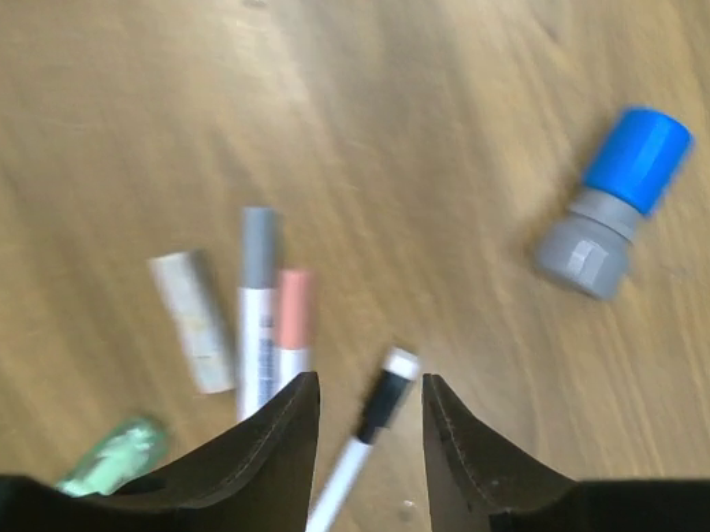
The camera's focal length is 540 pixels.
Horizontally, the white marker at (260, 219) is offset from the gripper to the left.
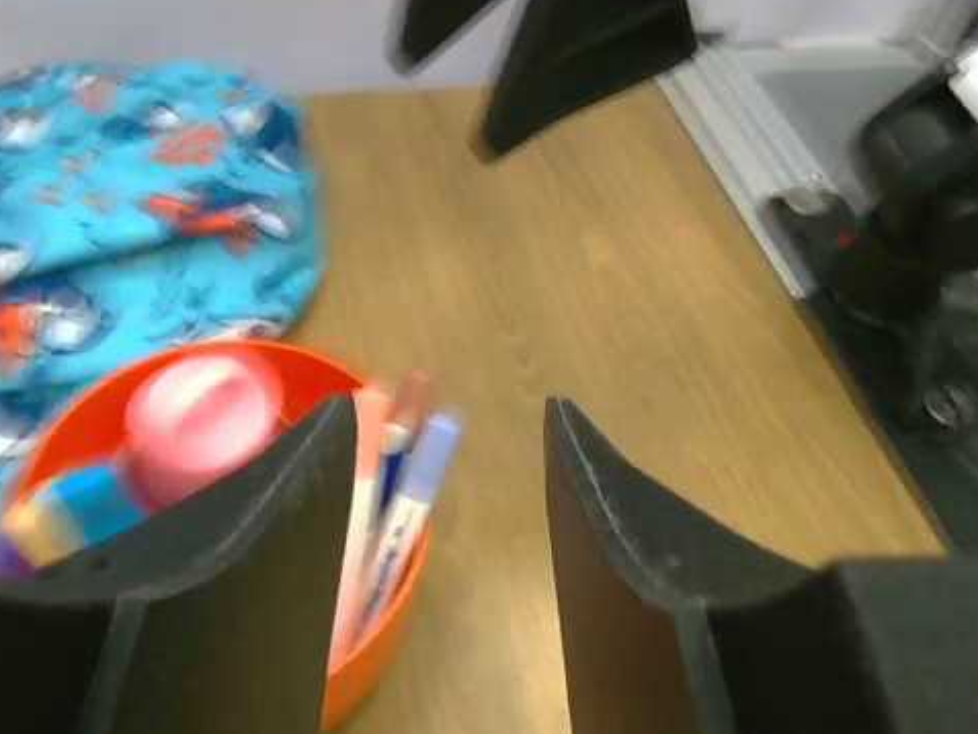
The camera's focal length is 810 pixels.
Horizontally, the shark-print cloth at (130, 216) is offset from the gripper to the left.
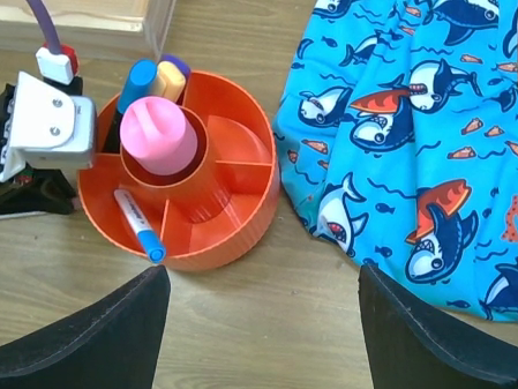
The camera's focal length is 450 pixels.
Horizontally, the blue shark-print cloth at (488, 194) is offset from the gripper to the right.
